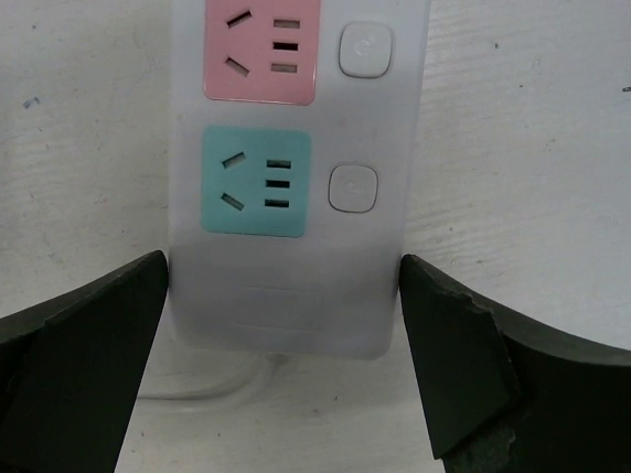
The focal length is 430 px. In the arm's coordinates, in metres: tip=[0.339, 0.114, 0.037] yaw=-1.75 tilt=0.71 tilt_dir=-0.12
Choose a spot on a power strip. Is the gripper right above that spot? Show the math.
Power strip: at (298, 40)
Spot straight below the gripper: (282, 265)
Gap right in the image ≈ 0.005 m
Gap up in the image ≈ 0.072 m
Image right, in the arm's axes = (cos(yaw), sin(yaw)) = (cos(-1.75), sin(-1.75)) = (-0.178, -0.984)
Image up, in the arm's axes = (-sin(yaw), cos(yaw)) = (0.984, -0.178)
Move = gap right · image right + gap up · image up = 0.005 · (-0.178, -0.984) + 0.072 · (0.984, -0.178) = (0.070, -0.018) m
Target = tip + move = (0.339, 0.114) + (0.070, -0.018) = (0.409, 0.096) m
Length of the move = √(0.070² + (-0.018)²) = 0.072 m
Lined up (within 0.02 m)? 0.072 ≥ 0.02, so no
